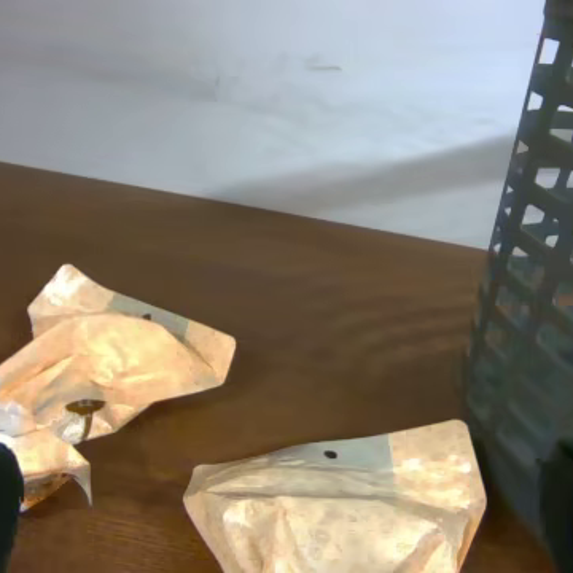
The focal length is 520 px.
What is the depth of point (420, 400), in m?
0.373
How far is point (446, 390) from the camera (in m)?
0.386
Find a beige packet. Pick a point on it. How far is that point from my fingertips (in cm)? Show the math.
Where the fingertips would meet: pixel (287, 470), depth ~ 9.5 cm
Beige packet: pixel (366, 503), depth ~ 23.2 cm
Forward = object depth - fingertip depth = 23.2 - 9.5 = 13.7 cm
Right of the fingertips ~ 3.4 cm
Down from the fingertips ~ 6.3 cm
Straight-line distance = sqrt(forward**2 + right**2 + down**2) = sqrt(13.7**2 + 3.4**2 + 6.3**2) = 15.5 cm
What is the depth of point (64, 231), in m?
0.508
